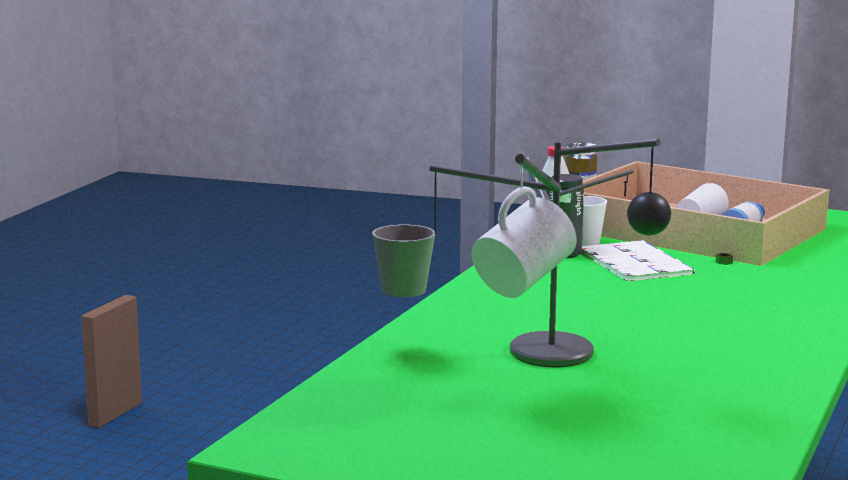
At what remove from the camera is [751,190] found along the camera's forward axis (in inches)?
106.99

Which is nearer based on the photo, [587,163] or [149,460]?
[587,163]

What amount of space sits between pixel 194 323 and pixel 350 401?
2402 millimetres

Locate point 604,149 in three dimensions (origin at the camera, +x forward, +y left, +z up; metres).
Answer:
(1.868, -0.236, 0.119)

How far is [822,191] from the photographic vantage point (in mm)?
2621

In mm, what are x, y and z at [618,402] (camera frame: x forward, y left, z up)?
(1833, -250, -209)

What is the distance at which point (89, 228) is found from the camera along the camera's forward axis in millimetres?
5167

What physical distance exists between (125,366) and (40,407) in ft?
0.838

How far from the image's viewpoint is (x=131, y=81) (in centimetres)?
592.5

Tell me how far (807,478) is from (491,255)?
1.639 meters

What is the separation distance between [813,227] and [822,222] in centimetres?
4.4

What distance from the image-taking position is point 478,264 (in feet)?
6.050

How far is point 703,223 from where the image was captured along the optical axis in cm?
246.7

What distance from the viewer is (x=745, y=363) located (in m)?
1.971

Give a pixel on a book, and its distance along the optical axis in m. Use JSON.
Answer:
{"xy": [636, 261], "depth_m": 2.411}

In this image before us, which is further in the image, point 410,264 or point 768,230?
point 768,230

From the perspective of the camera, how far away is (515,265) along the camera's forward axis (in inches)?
70.58
